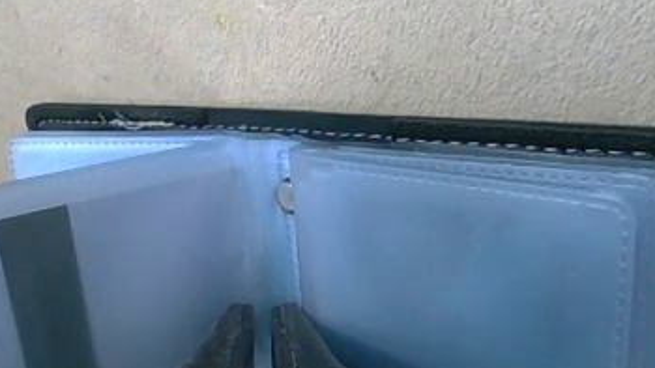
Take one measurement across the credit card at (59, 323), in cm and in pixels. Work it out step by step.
True size ≈ 1.2 cm
Opposite edges: (20, 332), (87, 317)
Size in the image = sqrt((87 - 20)^2 + (332 - 317)^2) = 69 px
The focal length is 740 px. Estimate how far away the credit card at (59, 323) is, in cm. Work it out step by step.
Distance from the camera = focal length * true size / size in the image = 740 * 1.2 / 69 = 12.9 cm
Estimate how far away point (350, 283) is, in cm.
12.9
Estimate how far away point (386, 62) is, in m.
0.123
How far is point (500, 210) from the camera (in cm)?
10.4
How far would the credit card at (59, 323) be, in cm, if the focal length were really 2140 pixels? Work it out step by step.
Distance from the camera = focal length * true size / size in the image = 2140 * 1.2 / 69 = 37.2 cm
